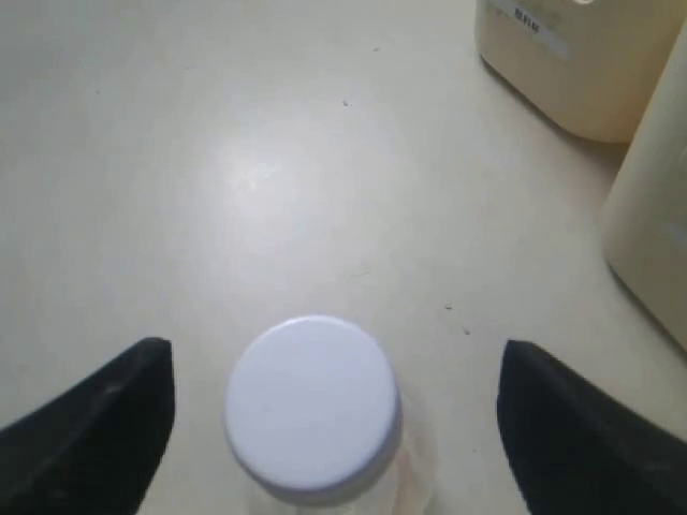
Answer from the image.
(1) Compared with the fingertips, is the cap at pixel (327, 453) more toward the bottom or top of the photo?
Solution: bottom
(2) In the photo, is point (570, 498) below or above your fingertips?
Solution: below
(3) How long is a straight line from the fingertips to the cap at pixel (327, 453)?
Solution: ~1.9cm
